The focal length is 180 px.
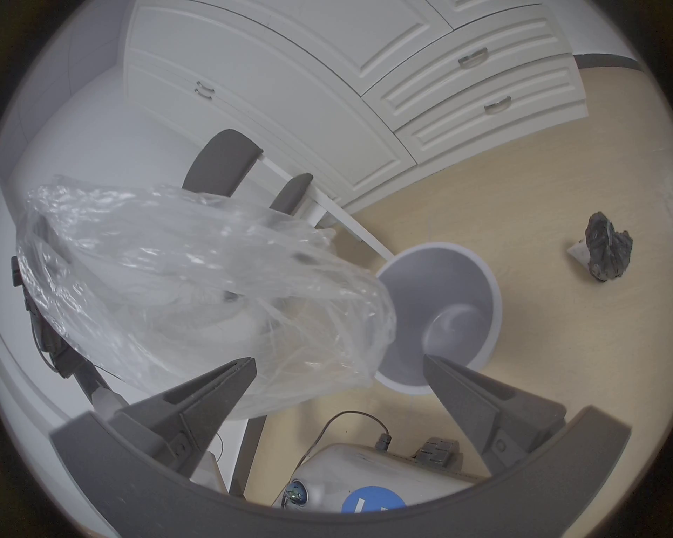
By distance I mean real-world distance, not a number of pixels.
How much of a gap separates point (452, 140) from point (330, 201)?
1.940ft

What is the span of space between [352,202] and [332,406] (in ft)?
3.238

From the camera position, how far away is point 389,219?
2.623 ft

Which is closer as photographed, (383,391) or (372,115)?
(383,391)

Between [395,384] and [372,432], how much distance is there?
0.344 meters

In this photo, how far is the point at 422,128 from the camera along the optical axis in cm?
53.7

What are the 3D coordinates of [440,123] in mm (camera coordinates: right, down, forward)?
(379, -533, 496)

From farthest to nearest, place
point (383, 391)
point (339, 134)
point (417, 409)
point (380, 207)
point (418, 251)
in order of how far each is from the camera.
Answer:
point (380, 207)
point (339, 134)
point (383, 391)
point (417, 409)
point (418, 251)

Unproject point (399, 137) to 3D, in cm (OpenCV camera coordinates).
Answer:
(24.6, -52.4, 60.0)

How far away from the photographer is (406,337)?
38.3cm

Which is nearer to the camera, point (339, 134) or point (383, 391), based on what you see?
point (383, 391)

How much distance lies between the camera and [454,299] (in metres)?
0.369

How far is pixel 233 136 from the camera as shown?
0.522 m

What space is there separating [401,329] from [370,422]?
30.0 centimetres

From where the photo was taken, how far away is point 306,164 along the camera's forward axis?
2.753 feet

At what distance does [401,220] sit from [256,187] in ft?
2.974

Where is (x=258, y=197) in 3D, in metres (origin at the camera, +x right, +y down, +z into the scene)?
(-0.506, -0.471, 1.075)

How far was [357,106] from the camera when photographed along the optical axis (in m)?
0.530

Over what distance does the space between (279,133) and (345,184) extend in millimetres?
408

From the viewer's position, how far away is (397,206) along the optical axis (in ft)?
2.626

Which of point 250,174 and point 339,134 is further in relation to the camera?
point 250,174

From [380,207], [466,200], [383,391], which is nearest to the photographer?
[383,391]

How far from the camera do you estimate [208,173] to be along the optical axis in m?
0.550
